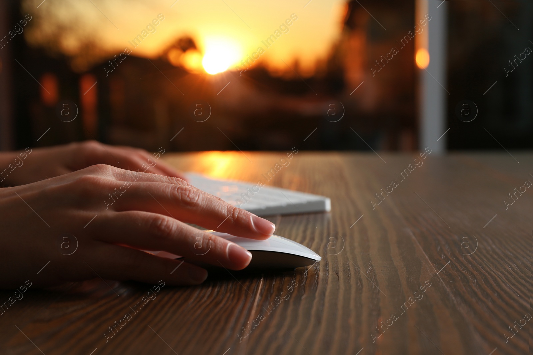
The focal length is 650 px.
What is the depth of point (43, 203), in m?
0.321
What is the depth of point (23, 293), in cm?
31.3
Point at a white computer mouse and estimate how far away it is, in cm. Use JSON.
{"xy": [268, 252], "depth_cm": 32.4}
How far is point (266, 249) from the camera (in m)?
0.323
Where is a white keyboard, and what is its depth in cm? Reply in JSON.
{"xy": [261, 196], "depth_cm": 49.3}
